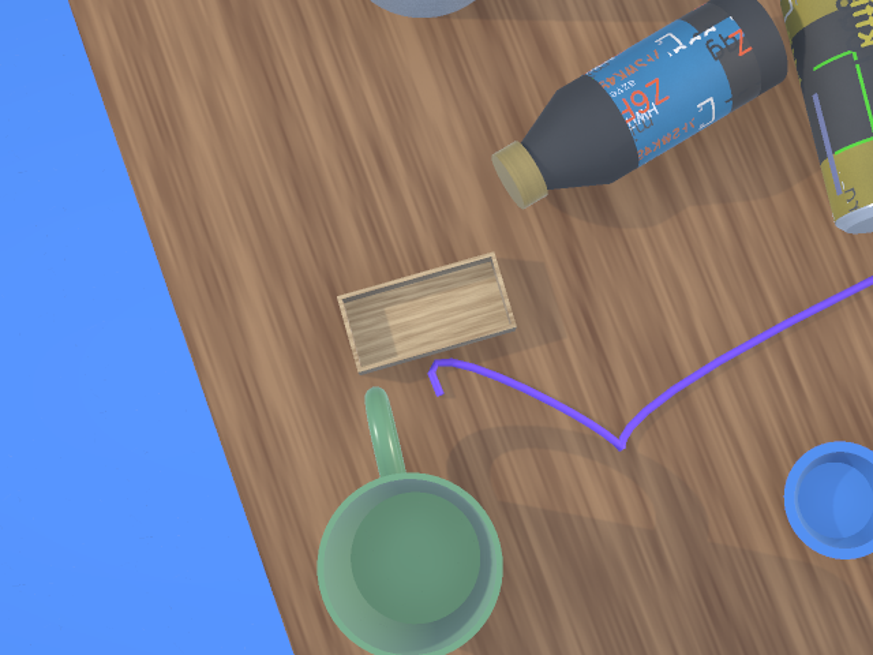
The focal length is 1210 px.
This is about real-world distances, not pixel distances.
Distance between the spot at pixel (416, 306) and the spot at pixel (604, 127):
13 centimetres
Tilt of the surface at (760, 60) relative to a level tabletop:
38°
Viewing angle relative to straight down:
8°
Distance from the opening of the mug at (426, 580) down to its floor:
8 centimetres
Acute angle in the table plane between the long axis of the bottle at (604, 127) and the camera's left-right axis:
31°
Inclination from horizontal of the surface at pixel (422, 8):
84°
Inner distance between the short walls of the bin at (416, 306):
8 centimetres
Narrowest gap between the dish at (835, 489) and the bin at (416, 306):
15 centimetres
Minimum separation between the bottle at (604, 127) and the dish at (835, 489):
16 centimetres
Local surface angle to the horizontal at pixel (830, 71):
56°
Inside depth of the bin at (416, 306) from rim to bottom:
1 centimetre
